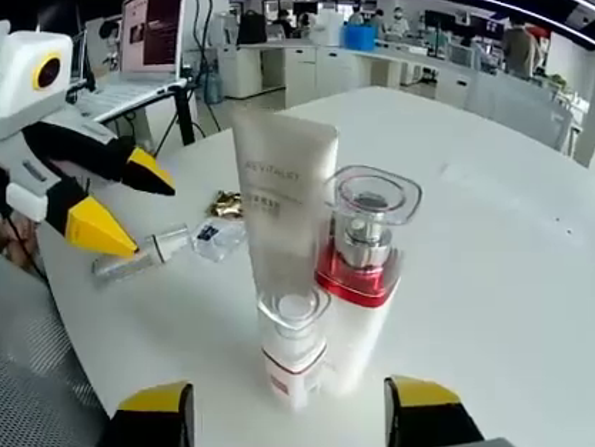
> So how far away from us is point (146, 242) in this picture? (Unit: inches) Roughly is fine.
12 in.
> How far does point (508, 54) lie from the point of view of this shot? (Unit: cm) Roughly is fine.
265 cm.
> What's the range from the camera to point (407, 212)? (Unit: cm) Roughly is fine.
11 cm.
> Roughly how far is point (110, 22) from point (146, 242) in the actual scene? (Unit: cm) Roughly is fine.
401 cm.
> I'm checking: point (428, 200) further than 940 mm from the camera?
No.
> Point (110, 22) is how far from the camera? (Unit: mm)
2551 mm.
